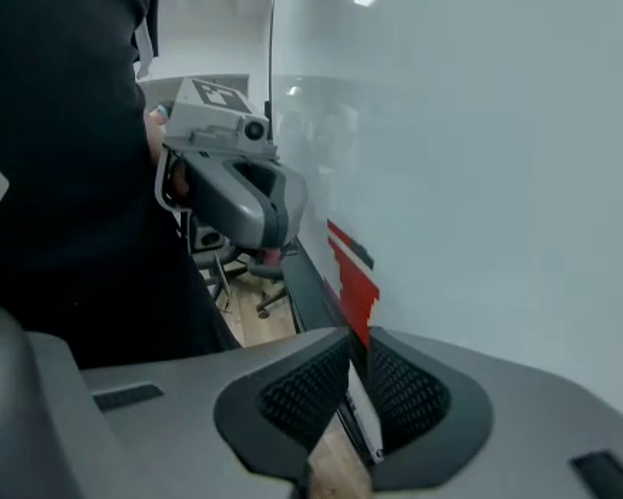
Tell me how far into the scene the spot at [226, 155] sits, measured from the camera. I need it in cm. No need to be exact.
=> 16 cm
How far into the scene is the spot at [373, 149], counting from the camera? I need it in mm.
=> 138 mm
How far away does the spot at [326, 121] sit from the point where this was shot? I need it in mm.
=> 208 mm
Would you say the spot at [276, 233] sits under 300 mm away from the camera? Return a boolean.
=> True
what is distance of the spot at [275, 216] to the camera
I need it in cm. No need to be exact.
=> 12 cm
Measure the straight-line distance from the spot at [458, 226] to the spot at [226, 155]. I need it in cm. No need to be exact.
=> 17 cm
